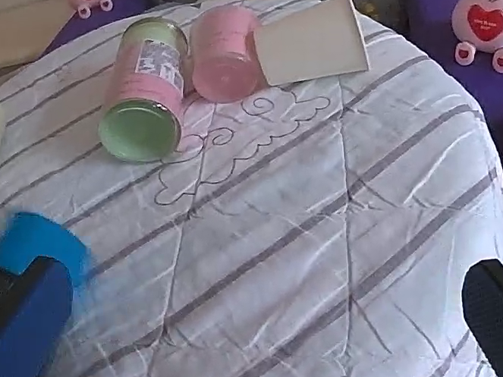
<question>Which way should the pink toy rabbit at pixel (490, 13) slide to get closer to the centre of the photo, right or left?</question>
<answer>Left.</answer>
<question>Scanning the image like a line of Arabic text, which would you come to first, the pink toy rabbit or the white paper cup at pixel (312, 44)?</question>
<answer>The pink toy rabbit.</answer>
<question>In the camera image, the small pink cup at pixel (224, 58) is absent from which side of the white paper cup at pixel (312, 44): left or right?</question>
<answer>Right.</answer>
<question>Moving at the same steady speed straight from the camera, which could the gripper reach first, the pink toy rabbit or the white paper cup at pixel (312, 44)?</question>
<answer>The white paper cup.</answer>
